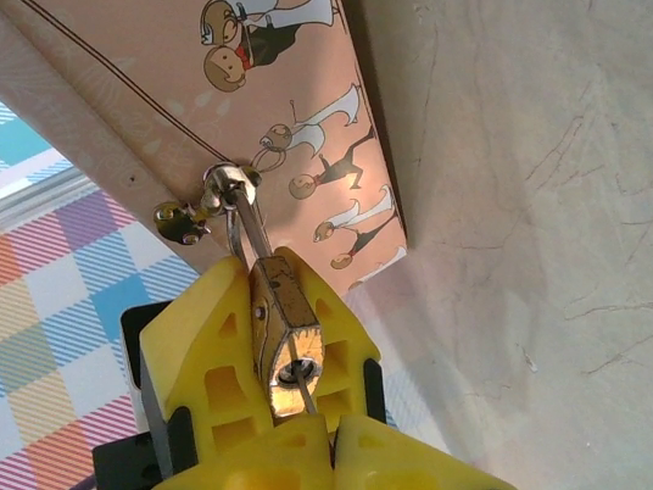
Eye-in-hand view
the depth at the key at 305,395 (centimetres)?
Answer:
11 cm
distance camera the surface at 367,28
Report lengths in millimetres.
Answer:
183 mm
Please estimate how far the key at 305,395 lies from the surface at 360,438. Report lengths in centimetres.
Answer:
3 cm
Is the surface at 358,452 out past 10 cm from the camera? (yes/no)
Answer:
no
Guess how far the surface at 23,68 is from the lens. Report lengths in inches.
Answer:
4 in
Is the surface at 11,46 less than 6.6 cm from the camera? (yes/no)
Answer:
no
